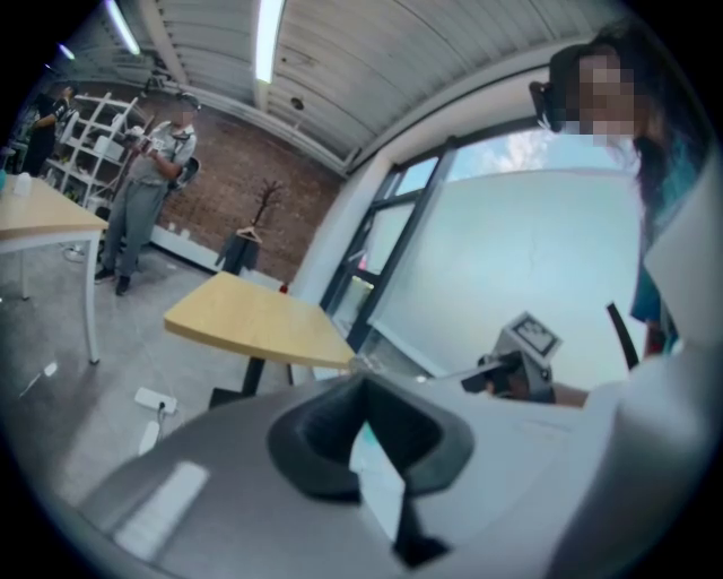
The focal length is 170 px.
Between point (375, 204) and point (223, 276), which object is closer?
point (223, 276)

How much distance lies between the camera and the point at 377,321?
1247 millimetres

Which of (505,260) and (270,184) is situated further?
(270,184)

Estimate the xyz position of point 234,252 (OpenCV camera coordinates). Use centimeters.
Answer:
(-194.2, -53.4, 217.4)

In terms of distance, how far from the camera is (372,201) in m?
2.020

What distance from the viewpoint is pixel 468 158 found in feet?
3.581

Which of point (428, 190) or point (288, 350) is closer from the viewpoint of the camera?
point (288, 350)

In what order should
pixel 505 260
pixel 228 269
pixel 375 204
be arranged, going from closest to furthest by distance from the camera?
pixel 505 260
pixel 375 204
pixel 228 269

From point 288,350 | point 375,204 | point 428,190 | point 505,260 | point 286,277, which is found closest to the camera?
point 288,350

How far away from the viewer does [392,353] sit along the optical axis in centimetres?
120.2

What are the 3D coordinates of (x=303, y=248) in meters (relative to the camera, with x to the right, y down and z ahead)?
(-1.068, -0.708, 2.873)

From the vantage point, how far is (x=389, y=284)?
124.5cm

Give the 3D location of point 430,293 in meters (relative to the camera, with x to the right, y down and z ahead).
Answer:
(0.419, 0.033, 1.021)

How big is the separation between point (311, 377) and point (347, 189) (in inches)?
97.02

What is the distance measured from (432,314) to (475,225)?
0.612 m

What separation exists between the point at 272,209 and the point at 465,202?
2759 mm

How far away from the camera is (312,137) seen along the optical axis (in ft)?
7.801

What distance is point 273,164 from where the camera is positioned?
2279 mm

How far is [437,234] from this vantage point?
1129 mm

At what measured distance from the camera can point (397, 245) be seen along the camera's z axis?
1249 millimetres

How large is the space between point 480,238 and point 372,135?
2.284 meters

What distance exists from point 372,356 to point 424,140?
2252 millimetres

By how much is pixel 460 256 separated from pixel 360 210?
4.726 ft
